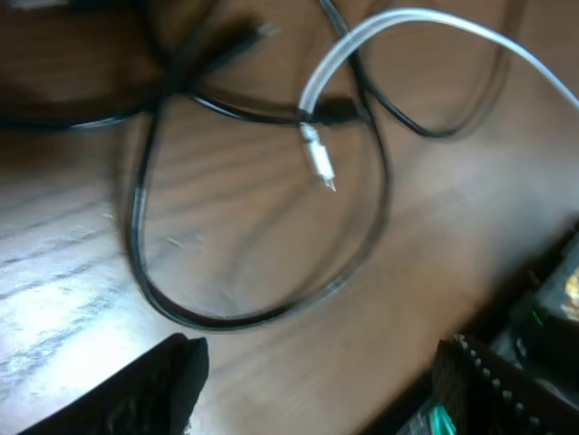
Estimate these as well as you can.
<question>Shift the hand to face the small plug at (315, 149): how much over and up or down, in cm?</question>
<answer>0.3 left, then 1.6 up</answer>
<question>What's the approach-axis offset to the small plug at (315, 149) from the fingertips, in cm? Just the number.</question>
<answer>12.2</answer>
